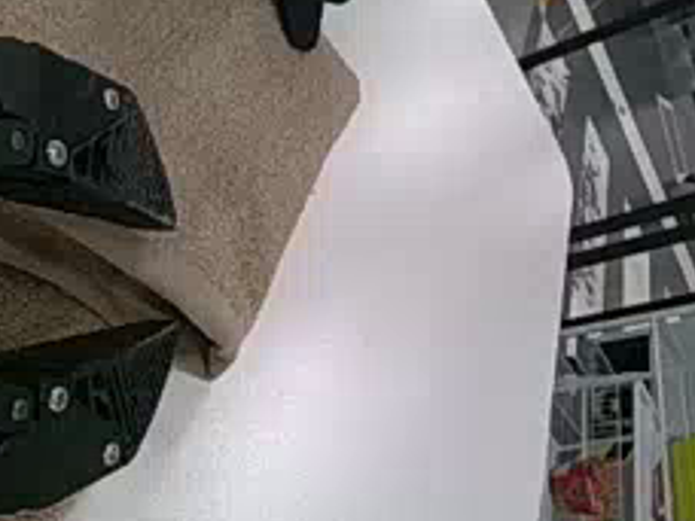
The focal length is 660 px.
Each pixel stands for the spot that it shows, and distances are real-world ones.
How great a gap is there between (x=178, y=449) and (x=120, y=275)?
6.4cm

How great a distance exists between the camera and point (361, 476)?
0.306 meters

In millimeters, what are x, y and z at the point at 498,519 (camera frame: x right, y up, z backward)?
(93, -159, -397)

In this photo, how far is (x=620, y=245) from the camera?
2.259m

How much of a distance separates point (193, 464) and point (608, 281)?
3974 mm

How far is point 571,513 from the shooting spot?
1476mm

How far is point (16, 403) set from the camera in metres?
0.135

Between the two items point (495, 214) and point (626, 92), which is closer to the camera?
point (495, 214)

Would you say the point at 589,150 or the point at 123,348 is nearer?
the point at 123,348

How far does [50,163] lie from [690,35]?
9331 millimetres

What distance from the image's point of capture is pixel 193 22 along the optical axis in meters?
0.272

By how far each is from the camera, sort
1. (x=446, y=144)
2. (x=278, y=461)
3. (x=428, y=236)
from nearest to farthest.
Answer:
(x=278, y=461) < (x=428, y=236) < (x=446, y=144)

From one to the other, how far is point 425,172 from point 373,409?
17.3cm

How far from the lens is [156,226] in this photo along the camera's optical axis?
0.661ft

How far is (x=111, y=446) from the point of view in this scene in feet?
0.527

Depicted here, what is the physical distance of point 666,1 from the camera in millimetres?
1540

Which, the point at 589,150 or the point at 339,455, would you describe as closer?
the point at 339,455

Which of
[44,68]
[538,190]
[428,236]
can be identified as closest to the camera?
[44,68]

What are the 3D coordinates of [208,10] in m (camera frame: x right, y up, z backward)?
(-0.056, 0.103, -0.279)

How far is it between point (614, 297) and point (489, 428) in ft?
12.375

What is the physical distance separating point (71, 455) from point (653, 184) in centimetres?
637.1

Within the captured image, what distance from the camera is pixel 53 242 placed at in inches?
7.95

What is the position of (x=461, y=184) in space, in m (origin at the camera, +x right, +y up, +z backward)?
(0.083, 0.055, -0.471)
